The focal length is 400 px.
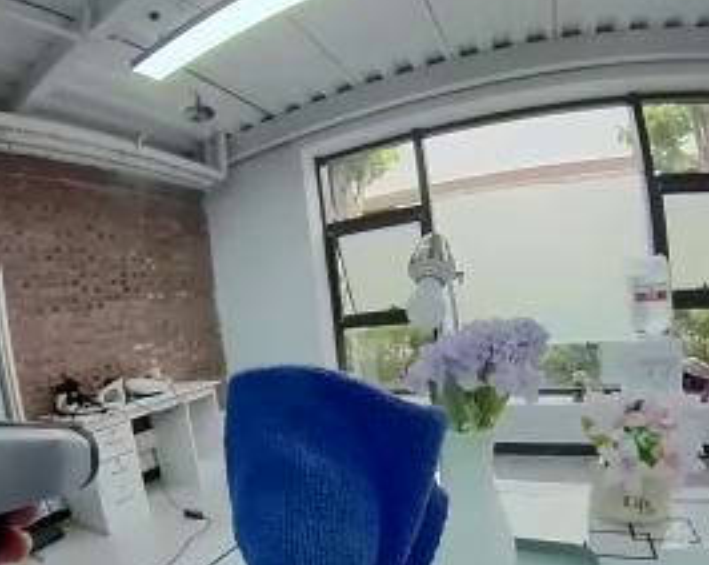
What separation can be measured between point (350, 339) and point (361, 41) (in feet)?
4.428

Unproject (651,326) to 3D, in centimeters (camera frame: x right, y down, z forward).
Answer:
(103.2, 9.5, 125.4)

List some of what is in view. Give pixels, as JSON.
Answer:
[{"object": "cloth", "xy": [329, 499]}]

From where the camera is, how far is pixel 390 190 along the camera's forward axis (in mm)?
2032

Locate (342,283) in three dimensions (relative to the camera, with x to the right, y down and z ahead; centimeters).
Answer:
(-6.1, 0.5, 211.5)

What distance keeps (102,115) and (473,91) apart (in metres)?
1.555

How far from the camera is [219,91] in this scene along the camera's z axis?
170.0 centimetres

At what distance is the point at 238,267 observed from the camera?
84.67 inches

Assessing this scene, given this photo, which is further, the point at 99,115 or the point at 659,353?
the point at 99,115

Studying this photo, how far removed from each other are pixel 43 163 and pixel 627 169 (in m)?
2.359

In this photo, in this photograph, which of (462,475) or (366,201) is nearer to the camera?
(462,475)

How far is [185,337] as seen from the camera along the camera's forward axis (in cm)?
197.5

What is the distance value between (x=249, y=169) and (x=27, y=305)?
125.6 centimetres

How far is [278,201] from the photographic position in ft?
6.781

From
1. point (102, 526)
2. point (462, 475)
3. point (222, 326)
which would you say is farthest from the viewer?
point (222, 326)

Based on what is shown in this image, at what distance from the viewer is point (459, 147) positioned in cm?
191.0

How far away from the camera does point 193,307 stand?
2054mm

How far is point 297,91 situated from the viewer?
182.6 cm
